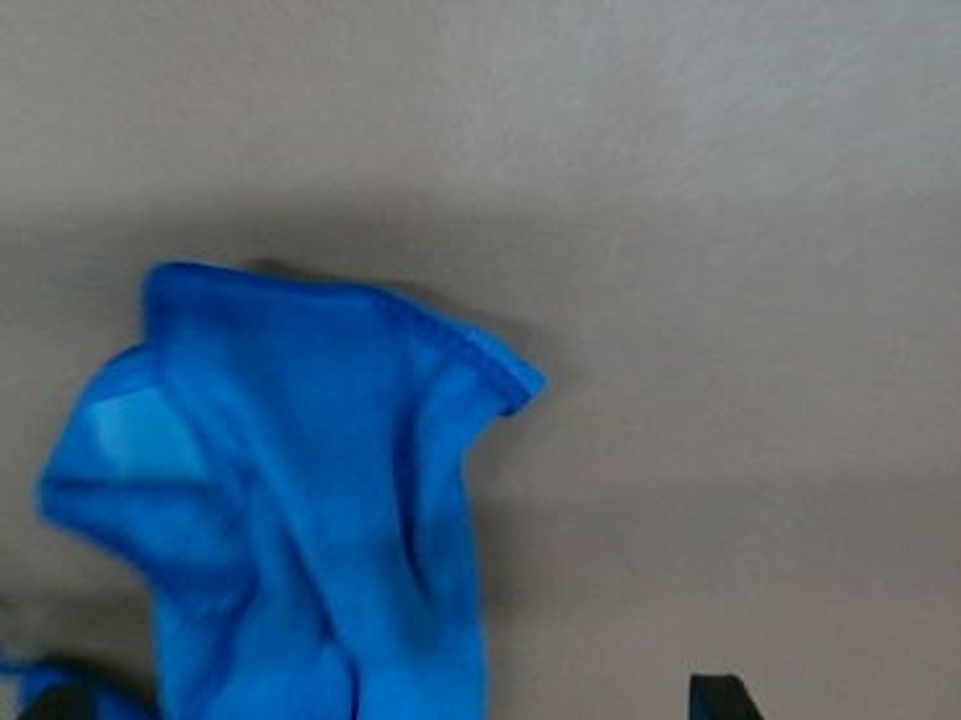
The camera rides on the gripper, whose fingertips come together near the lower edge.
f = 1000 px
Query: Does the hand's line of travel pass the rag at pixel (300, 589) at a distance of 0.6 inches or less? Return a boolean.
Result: False
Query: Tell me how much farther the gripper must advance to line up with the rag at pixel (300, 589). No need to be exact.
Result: 4 inches more.
